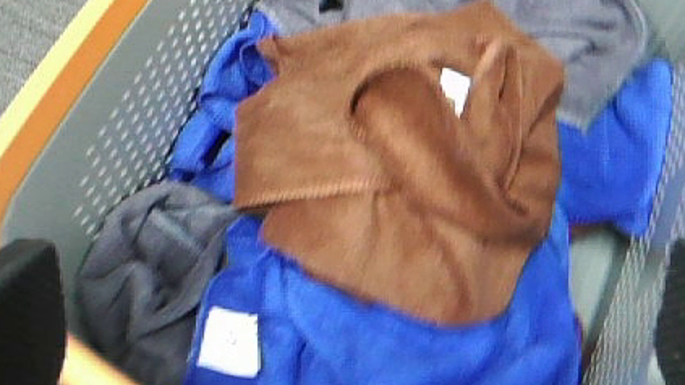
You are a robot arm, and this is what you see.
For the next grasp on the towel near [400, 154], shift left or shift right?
The towel near [400, 154]? right.

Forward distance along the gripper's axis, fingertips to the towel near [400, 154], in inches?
That'd be 9.5 inches.

